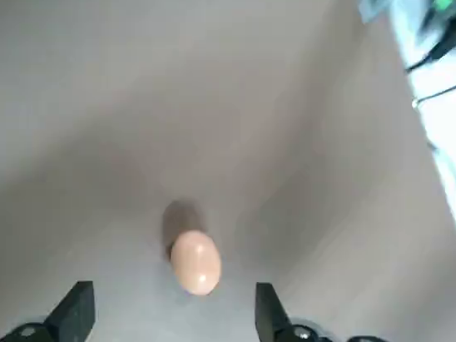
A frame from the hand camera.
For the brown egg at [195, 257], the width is 4 centimeters.
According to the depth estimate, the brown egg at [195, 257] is 26 centimeters from the camera.
